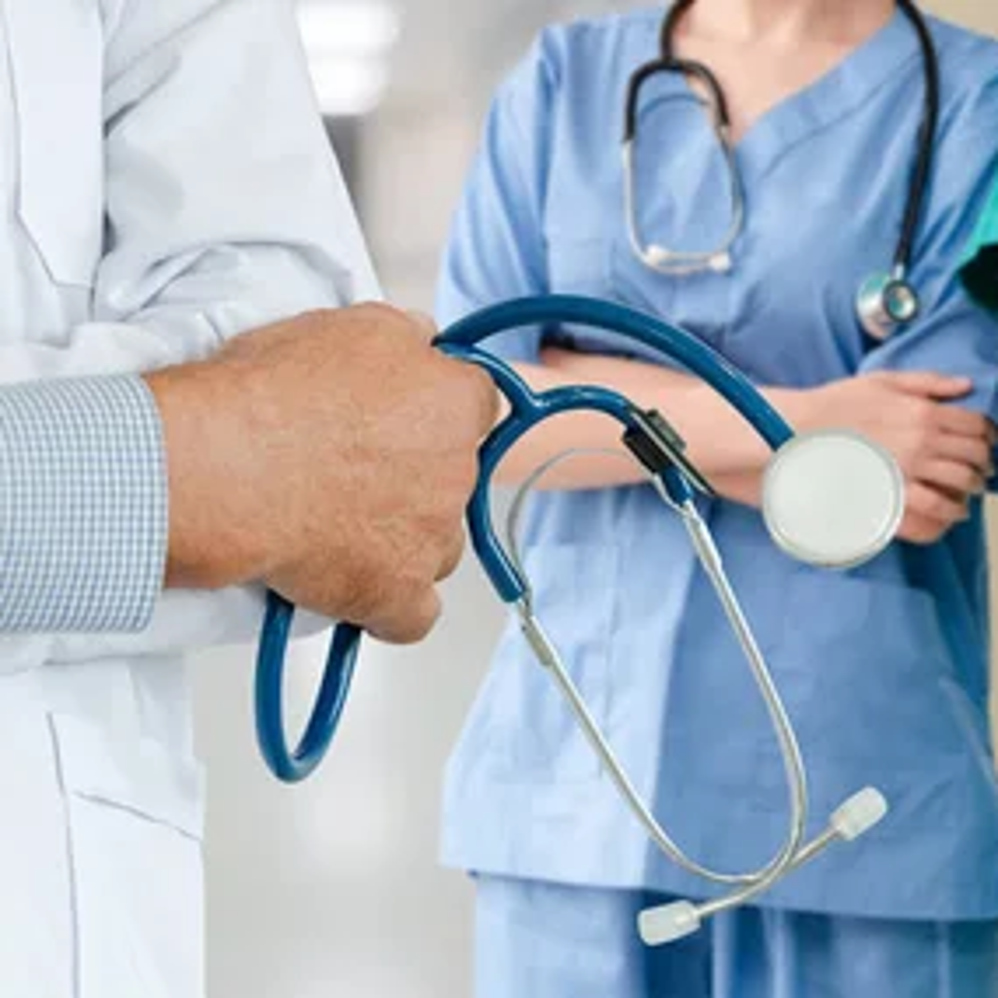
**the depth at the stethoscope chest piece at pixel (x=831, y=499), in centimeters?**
124.9 cm

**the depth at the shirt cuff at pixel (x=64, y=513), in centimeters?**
111.3 cm

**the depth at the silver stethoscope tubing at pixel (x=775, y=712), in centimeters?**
132.9 cm

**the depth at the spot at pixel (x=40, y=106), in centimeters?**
126.5 cm

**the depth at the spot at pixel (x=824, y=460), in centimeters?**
125.2 cm

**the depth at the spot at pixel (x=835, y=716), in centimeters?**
190.9 cm

